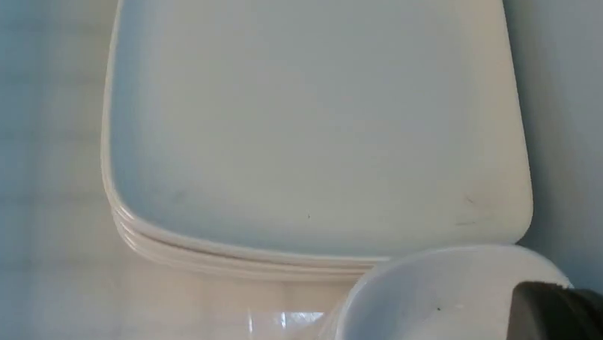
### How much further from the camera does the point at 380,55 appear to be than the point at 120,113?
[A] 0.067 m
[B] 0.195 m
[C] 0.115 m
[A] 0.067 m

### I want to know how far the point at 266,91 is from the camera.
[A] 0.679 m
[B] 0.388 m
[B] 0.388 m

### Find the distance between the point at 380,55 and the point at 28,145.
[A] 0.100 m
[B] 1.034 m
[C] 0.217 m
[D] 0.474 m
[C] 0.217 m

